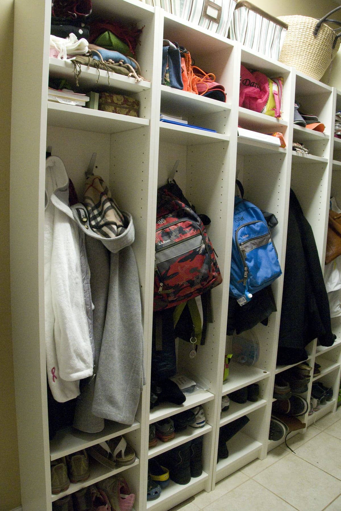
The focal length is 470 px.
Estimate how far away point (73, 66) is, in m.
1.53
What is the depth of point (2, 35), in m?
1.67
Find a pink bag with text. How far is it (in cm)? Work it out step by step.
Pixel: (260, 92)
Endpoints: (240, 73), (280, 111)
Size in the image = √((280 − 240)² + (111 − 73)²) = 55 px
Physical size ≈ 25.0 cm
Distance from the camera = focal length × physical size / size in the image = 470 × 25.0 / 55 = 213.6 cm
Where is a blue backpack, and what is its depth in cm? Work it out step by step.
Pixel: (251, 253)
Endpoints: (250, 203), (251, 298)
Size in the image = √((251 − 250)² + (298 − 203)²) = 95 px
Physical size ≈ 42.1 cm
Distance from the camera = focal length × physical size / size in the image = 470 × 42.1 / 95 = 208.3 cm
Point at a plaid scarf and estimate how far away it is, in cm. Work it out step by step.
Pixel: (103, 209)
Endpoints: (89, 177), (114, 237)
Size in the image = √((114 − 89)² + (237 − 177)²) = 65 px
Physical size ≈ 23.4 cm
Distance from the camera = focal length × physical size / size in the image = 470 × 23.4 / 65 = 169.2 cm
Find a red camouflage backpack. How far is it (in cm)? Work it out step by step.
Pixel: (181, 253)
Endpoints: (174, 182), (186, 301)
Size in the image = √((186 − 174)² + (301 − 182)²) = 120 px
Physical size ≈ 46.4 cm
Distance from the camera = focal length × physical size / size in the image = 470 × 46.4 / 120 = 181.7 cm
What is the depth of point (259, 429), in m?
2.42
